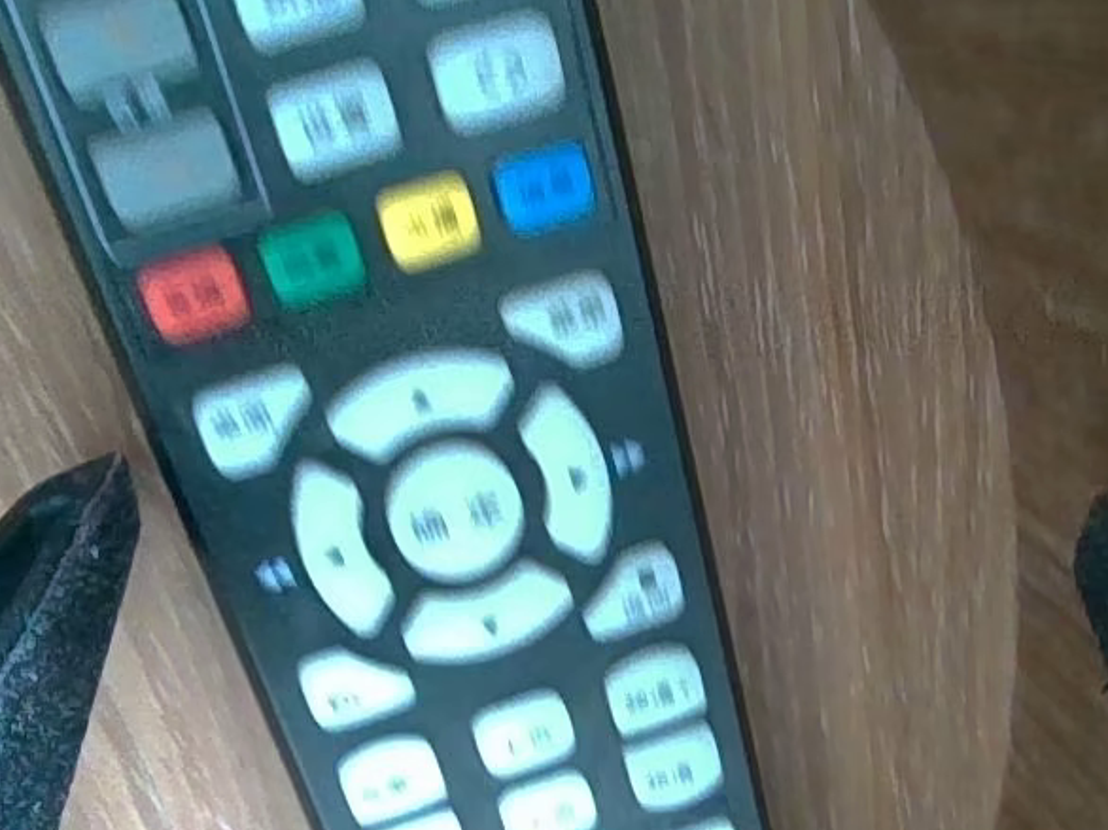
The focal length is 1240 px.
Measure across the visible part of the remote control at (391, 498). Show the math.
Physical size ~ 5.0 cm
Edges: (209, 573), (669, 385)
Apparent size = sqrt((669 - 209)**2 + (573 - 385)**2) = 497 px
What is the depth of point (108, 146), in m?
0.105
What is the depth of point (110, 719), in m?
0.146
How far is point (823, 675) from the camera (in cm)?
16.6
